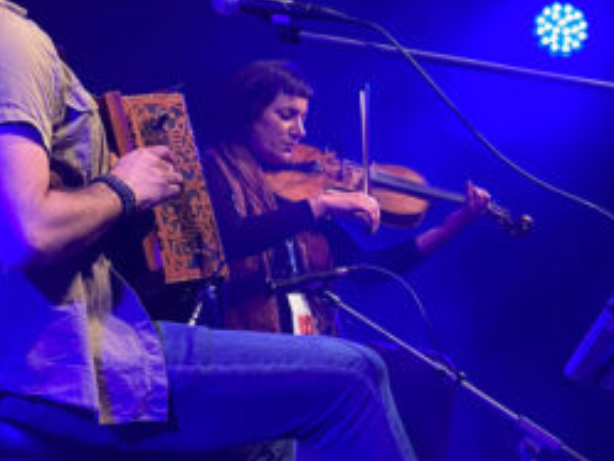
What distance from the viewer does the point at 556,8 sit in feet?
19.0

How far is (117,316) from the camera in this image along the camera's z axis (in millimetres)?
1809

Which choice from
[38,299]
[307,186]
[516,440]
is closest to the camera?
[38,299]

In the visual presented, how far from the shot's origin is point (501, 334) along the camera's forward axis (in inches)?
228

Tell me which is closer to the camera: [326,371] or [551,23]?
[326,371]

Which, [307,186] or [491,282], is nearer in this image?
[307,186]

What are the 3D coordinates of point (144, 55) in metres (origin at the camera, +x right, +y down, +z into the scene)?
(-0.98, -1.05, 6.31)

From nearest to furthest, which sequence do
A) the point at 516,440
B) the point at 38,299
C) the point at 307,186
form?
the point at 38,299, the point at 307,186, the point at 516,440

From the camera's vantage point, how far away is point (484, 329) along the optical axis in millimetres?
5807

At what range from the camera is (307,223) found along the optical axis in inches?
151

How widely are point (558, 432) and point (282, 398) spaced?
409 centimetres

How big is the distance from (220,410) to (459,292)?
421cm

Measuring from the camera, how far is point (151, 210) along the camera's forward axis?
1914mm

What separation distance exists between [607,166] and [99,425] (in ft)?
15.0

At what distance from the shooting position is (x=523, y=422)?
399 cm

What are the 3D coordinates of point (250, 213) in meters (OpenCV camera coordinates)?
(-0.23, -0.07, 4.22)

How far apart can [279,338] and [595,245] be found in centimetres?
418

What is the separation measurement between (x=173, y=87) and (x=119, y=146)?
0.19 m

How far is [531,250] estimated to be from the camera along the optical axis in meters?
5.81

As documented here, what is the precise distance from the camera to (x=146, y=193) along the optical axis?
5.89ft

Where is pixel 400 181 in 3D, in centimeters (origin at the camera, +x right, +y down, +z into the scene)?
(46, -24, 507)

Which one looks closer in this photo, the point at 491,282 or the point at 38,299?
the point at 38,299

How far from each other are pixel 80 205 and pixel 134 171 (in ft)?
0.47
